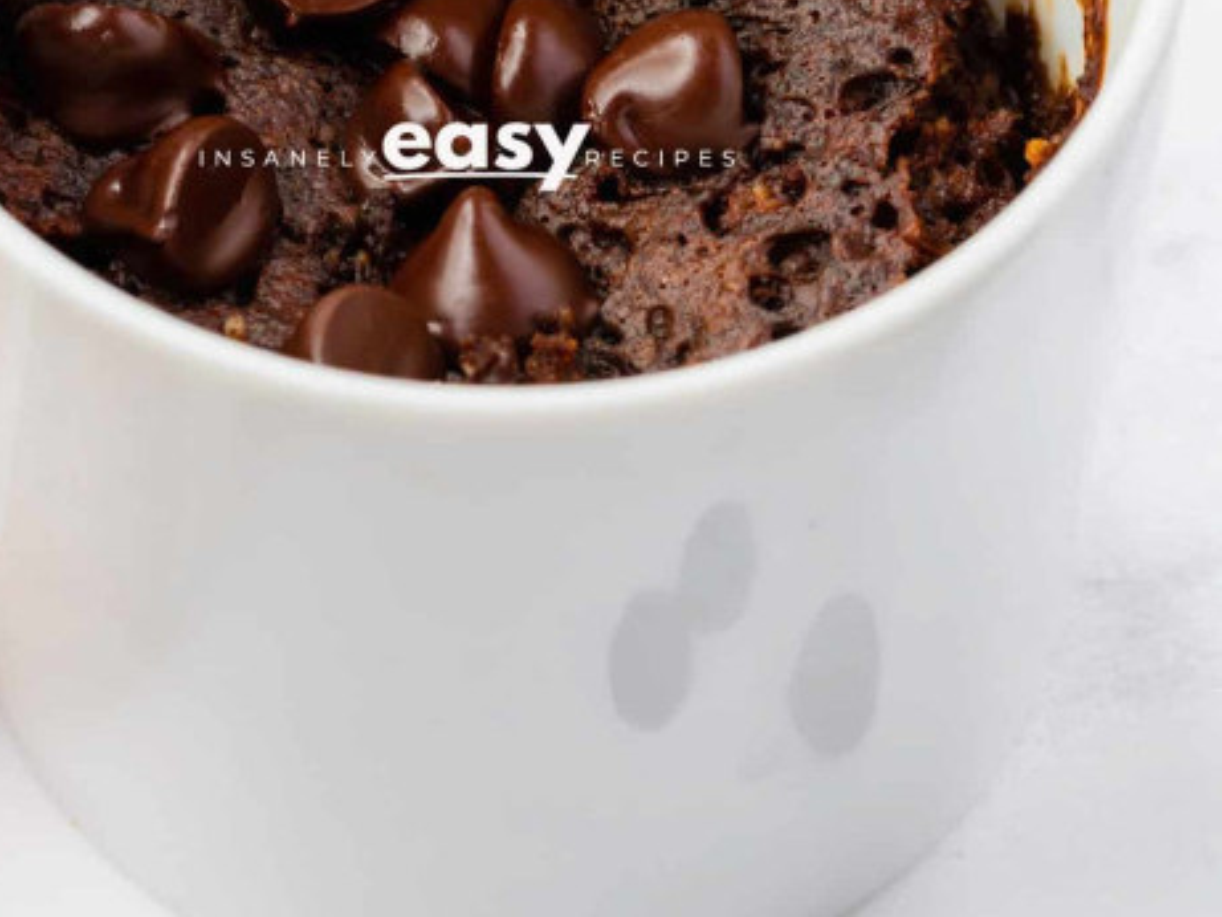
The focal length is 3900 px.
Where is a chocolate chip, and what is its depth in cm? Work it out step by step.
Location: (115, 70)
Endpoints: (17, 54), (218, 86)
Size in pixels = √((218 - 17)² + (86 - 54)²) = 204 px
True size ≈ 1.3 cm
Depth = focal length × true size / size in pixels = 3900 × 1.3 / 204 = 24.9 cm
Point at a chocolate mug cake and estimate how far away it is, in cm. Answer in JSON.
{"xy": [494, 19], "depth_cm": 24.4}
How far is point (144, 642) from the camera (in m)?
0.22
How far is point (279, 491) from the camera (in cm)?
19.8
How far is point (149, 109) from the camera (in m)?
0.24
